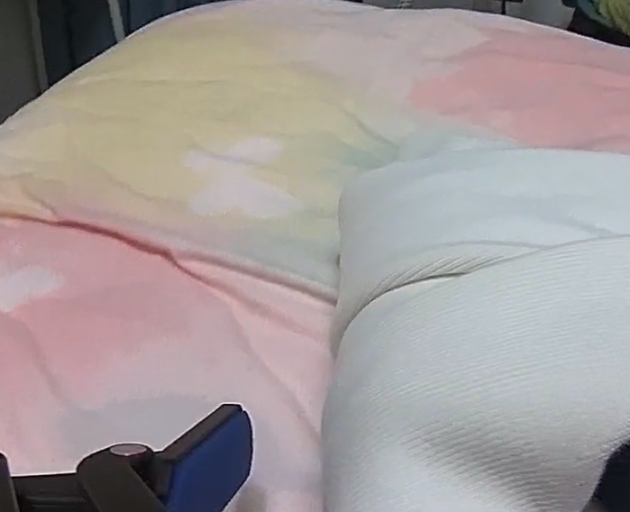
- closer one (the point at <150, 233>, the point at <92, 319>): The point at <92, 319>.
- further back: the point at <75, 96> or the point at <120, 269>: The point at <75, 96>.
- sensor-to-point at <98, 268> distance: 300 millimetres.
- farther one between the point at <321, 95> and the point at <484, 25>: The point at <484, 25>.
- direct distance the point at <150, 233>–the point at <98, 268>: 34 millimetres.
